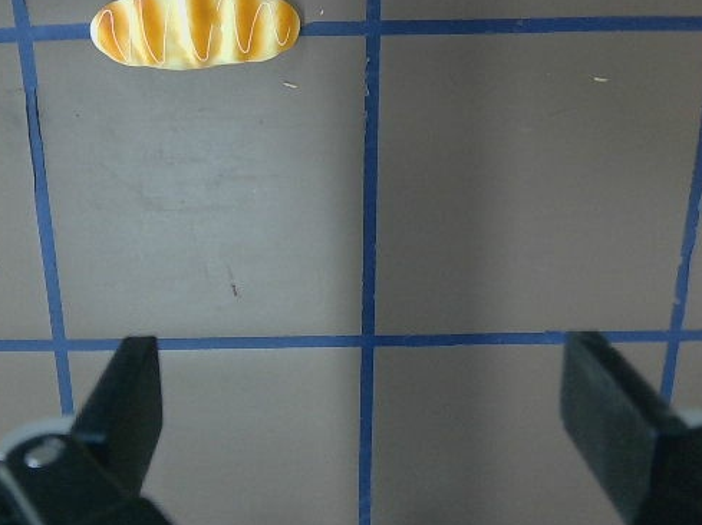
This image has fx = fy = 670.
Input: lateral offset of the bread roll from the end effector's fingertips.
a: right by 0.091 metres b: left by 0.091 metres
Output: b
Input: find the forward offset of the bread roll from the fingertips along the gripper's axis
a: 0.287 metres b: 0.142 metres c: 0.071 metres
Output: a
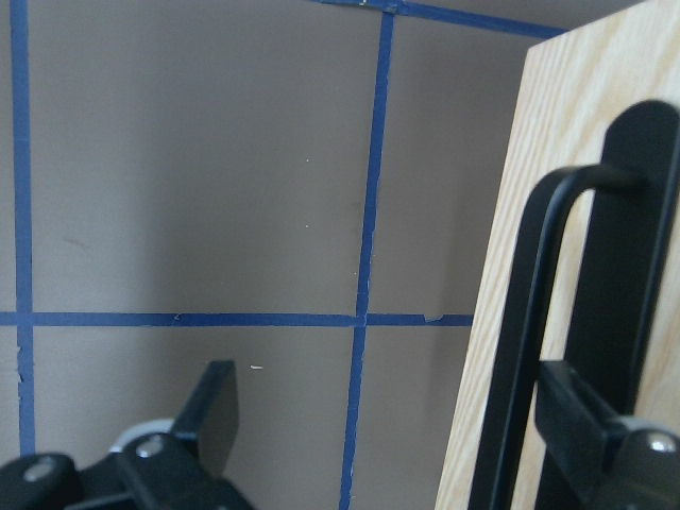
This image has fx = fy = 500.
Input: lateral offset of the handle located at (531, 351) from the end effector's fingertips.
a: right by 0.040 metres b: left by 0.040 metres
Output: a
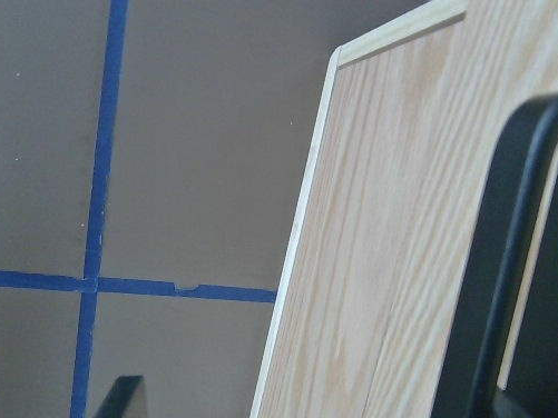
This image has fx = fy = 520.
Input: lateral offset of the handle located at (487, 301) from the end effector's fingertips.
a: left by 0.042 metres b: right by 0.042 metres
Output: b
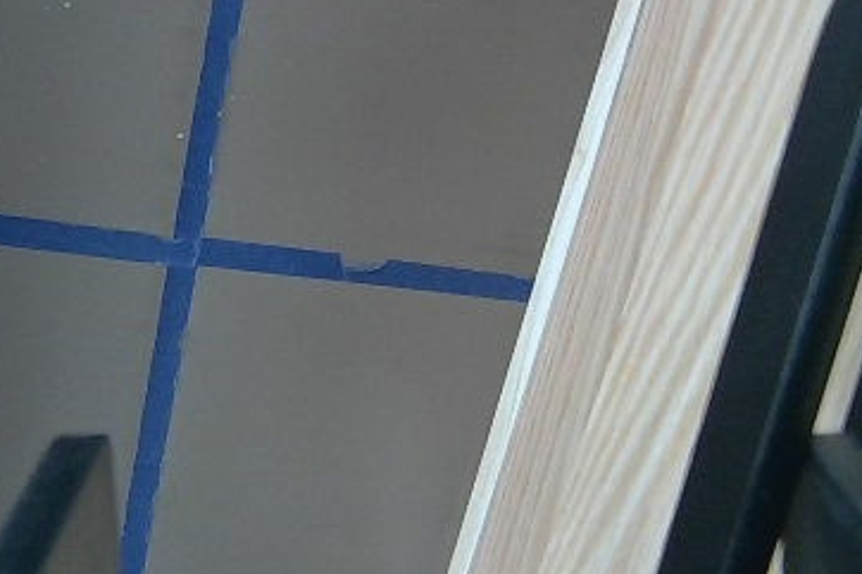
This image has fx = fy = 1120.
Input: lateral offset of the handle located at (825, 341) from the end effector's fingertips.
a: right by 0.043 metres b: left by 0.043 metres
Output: a
